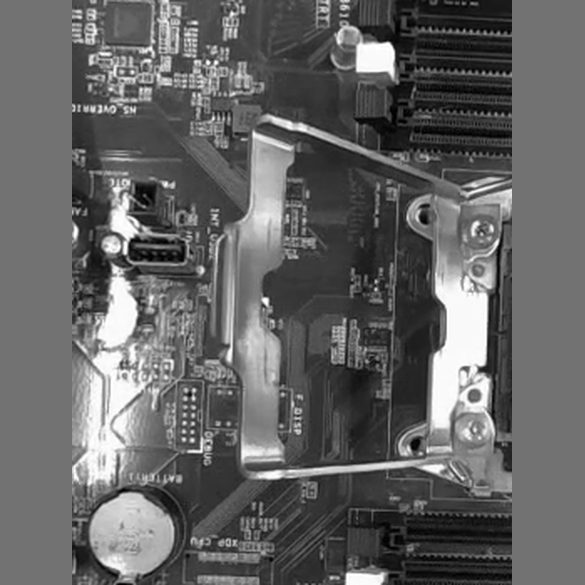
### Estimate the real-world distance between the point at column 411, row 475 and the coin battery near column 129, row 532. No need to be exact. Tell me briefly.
Best guess: 7 cm.

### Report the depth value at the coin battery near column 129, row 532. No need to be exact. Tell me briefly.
Roughly 15 cm from the viewpoint.

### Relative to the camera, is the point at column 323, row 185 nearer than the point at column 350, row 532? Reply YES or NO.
NO

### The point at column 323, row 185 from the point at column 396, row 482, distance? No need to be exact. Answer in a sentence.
That's roughly 7 cm.

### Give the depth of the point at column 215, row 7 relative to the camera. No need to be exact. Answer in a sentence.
The point at column 215, row 7 sits about 17 cm away.

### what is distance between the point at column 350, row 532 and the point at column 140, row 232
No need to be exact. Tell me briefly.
About 9 cm.

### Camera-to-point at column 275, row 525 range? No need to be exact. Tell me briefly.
15 cm or so.

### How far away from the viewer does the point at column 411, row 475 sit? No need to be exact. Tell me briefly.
15 cm from the camera.

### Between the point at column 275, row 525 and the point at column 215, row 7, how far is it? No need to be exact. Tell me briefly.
Estimated: 13 cm.

